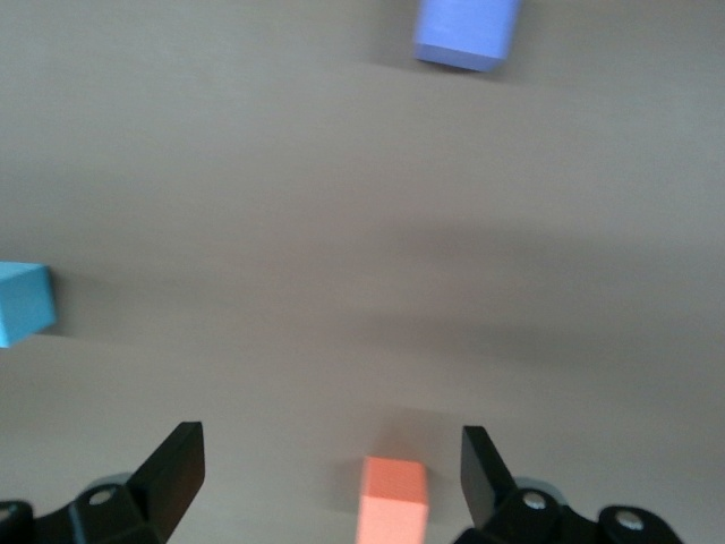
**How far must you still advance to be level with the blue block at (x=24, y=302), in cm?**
24.9 cm

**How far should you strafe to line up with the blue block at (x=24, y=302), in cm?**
30.7 cm to the left

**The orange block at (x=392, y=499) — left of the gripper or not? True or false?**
False

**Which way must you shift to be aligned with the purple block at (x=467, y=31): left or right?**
Right

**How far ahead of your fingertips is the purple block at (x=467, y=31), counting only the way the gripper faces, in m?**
0.156 m

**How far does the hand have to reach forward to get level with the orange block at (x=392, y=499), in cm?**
23.5 cm

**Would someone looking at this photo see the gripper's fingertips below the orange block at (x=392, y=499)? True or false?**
False

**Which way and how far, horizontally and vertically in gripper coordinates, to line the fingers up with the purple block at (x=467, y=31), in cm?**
8.2 cm to the right, then 20.8 cm up

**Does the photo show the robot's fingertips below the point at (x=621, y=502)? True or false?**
False

